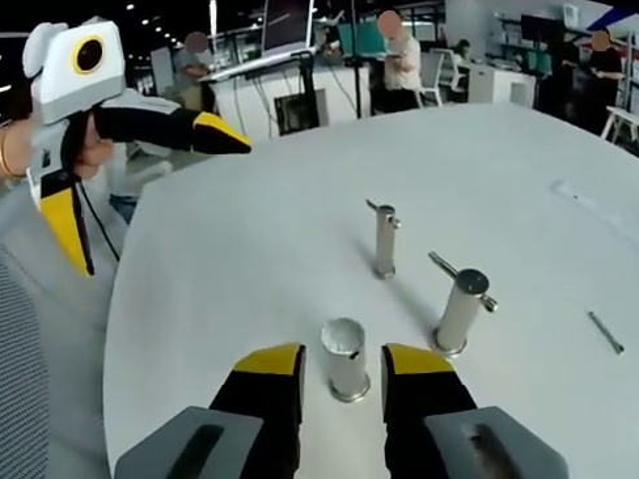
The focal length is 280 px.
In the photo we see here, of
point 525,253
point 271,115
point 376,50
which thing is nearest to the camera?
point 525,253

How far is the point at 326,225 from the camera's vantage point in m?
0.29

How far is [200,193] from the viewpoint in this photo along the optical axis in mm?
391

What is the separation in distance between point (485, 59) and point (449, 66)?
63.18 inches

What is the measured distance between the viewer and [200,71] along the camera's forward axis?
2447 mm

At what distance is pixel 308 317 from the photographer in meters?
0.20

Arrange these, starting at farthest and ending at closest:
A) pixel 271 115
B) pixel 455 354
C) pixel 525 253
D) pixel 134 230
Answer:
pixel 271 115 > pixel 134 230 > pixel 525 253 > pixel 455 354

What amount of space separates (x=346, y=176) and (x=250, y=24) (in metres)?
4.69

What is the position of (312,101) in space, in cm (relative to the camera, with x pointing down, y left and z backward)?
(-44.0, 2.5, -80.7)

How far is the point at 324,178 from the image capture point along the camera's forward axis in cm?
37.3

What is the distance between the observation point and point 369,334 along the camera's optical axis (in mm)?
183

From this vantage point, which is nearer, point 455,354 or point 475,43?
point 455,354

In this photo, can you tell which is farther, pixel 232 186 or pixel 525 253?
pixel 232 186

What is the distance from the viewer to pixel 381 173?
1.206 ft

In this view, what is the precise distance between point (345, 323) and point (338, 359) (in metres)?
0.02

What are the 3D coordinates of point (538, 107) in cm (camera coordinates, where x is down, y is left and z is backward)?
(-176.6, -302.4, -259.0)

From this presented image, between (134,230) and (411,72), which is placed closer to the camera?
(134,230)

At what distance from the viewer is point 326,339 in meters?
0.11

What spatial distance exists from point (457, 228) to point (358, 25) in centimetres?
174.2

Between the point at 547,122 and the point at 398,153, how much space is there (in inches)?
24.36

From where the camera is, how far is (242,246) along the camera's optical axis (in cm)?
27.6

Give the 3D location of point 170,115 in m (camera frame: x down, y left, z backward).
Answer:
(-0.089, 0.111, -0.168)

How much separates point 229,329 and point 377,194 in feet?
0.74
